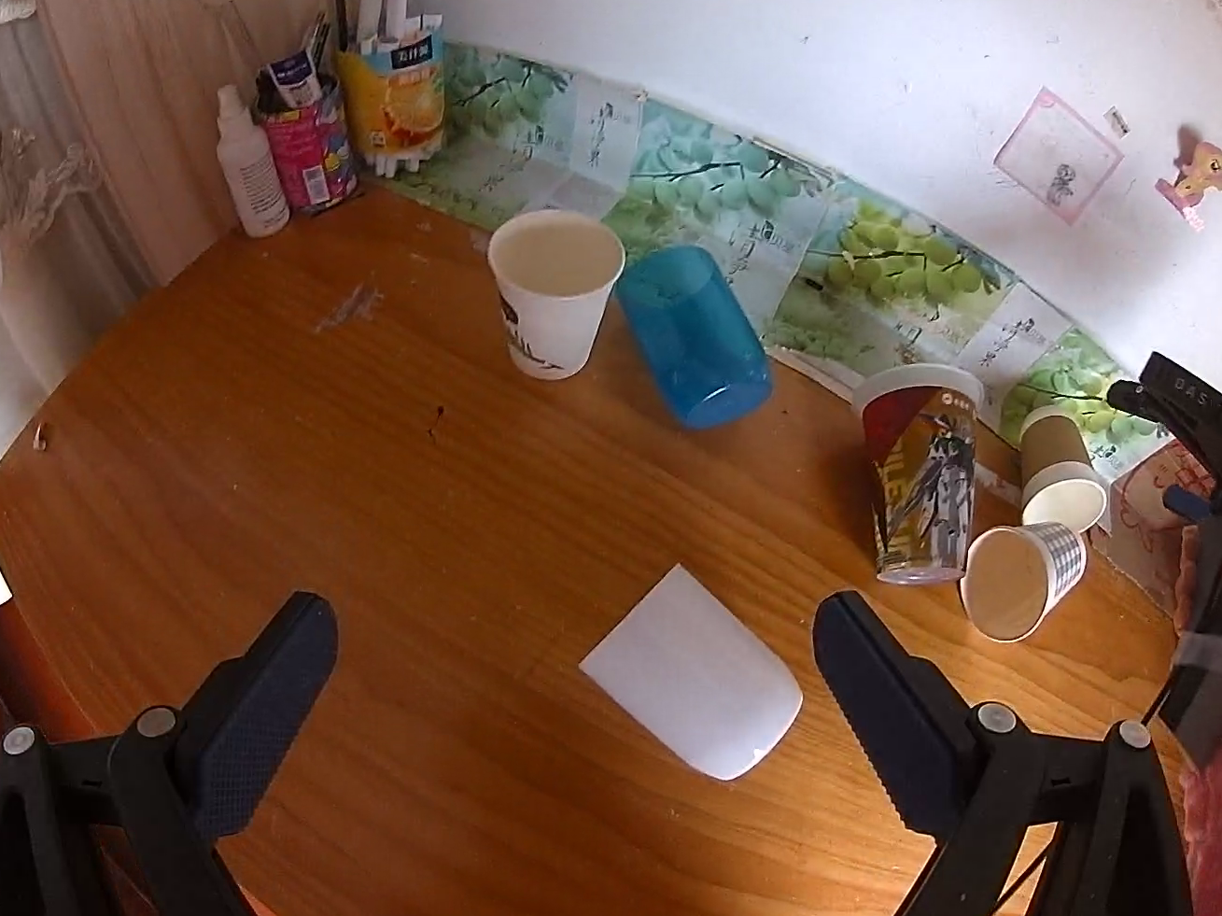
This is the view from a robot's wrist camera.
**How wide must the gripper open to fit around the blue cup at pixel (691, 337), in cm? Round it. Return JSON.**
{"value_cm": 7}

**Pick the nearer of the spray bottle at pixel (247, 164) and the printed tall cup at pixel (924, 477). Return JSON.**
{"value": "printed tall cup"}

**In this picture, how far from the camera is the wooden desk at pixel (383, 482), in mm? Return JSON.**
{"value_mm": 310}

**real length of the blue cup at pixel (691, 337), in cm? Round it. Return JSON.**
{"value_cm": 11}

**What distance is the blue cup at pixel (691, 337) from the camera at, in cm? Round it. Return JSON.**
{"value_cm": 32}

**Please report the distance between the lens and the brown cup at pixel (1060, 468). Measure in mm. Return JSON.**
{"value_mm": 290}

